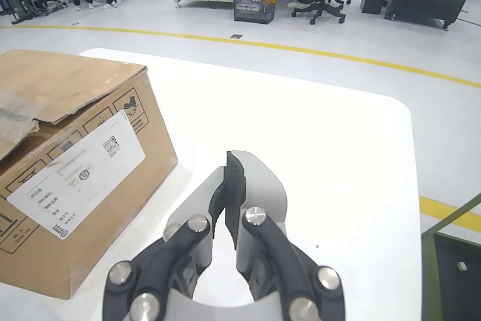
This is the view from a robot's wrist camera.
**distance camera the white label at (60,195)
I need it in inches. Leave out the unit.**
7.1

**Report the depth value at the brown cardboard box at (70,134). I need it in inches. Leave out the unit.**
6.9

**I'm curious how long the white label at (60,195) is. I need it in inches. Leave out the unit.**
4.8

